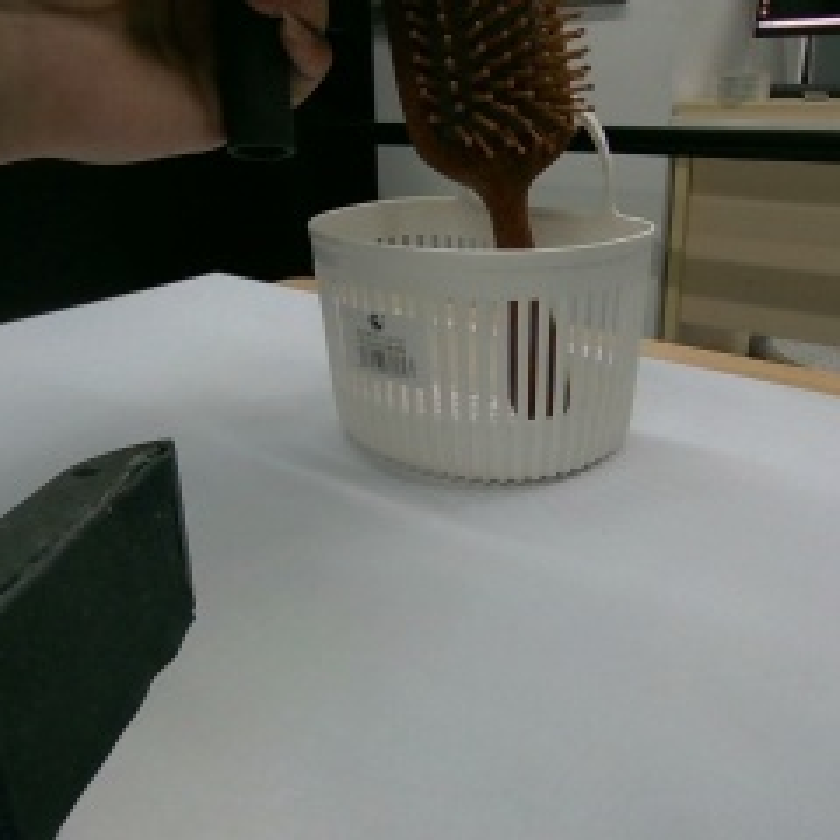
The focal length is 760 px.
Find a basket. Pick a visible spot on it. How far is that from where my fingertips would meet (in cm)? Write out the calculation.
Where the fingertips would meet: pixel (534, 463), depth ~ 11.2 cm
Basket: pixel (484, 337), depth ~ 29.7 cm
Ahead = object depth - fingertip depth = 29.7 - 11.2 = 18.5 cm
Right of the fingertips ~ -0.5 cm
Down from the fingertips ~ -3.8 cm
Total distance = sqrt(ahead**2 + right**2 + down**2) = sqrt(18.5**2 + (-0.5)**2 + (-3.8)**2) = 18.9 cm
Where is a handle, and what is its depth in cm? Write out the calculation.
Position in the image: (250, 75)
Edge pixels: (218, 83), (288, 77)
Size in the image = sqrt((288 - 218)**2 + (83 - 77)**2) = 70 px
True size ~ 2.4 cm
Depth = focal length * true size / size in the image = 760 * 2.4 / 70 = 26.1 cm
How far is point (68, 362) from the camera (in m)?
0.487
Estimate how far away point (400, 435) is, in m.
0.329
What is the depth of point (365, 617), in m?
0.248
